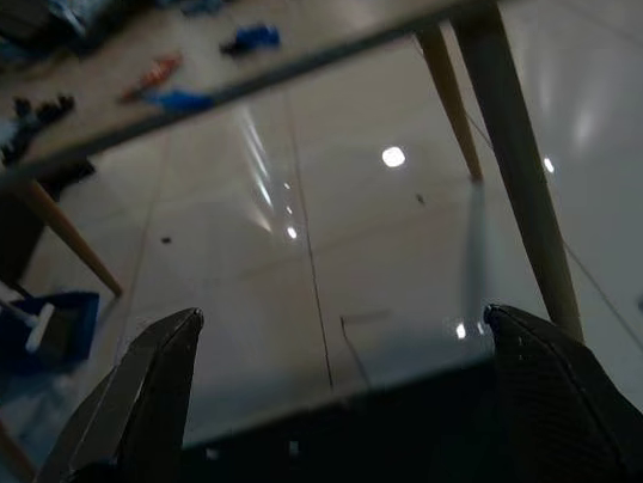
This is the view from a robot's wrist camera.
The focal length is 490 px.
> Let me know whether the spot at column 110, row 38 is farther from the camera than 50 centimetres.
yes
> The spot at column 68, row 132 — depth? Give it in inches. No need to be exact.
18 inches.
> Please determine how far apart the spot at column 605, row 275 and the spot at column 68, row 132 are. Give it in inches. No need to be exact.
Looks like 37 inches.
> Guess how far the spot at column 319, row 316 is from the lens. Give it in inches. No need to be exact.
I'd estimate 44 inches.
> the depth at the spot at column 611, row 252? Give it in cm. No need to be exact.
The spot at column 611, row 252 sits about 99 centimetres away.
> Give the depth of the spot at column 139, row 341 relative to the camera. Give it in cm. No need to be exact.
Looks like 10 centimetres.
